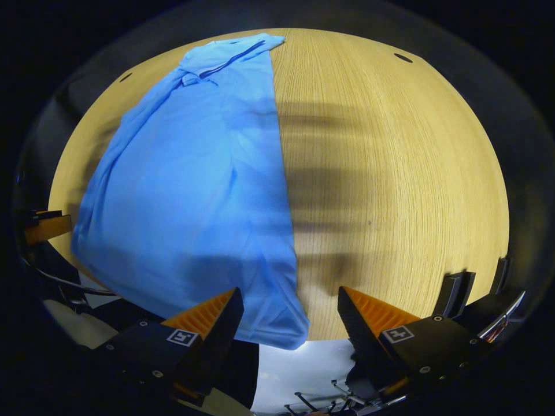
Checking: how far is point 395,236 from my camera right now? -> around 13.9cm
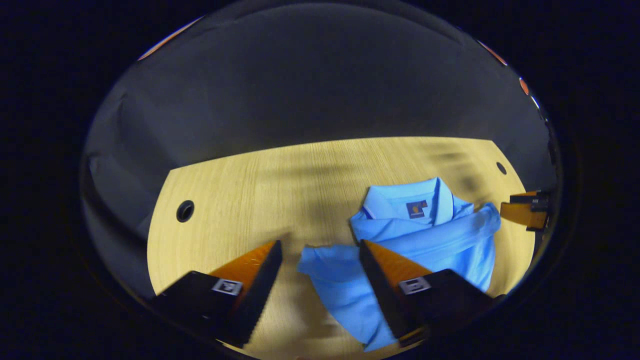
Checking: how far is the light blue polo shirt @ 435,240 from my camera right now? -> around 17.9cm
